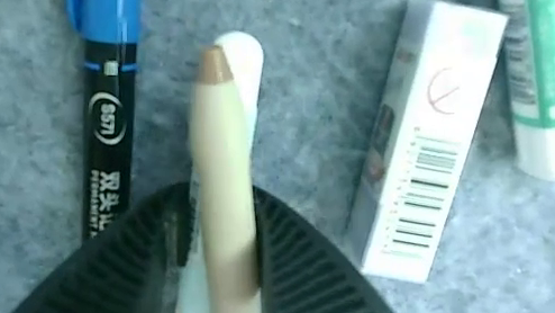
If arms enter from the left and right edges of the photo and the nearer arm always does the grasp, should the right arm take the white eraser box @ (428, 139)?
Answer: Yes
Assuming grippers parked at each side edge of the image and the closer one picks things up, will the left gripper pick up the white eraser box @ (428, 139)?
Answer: No
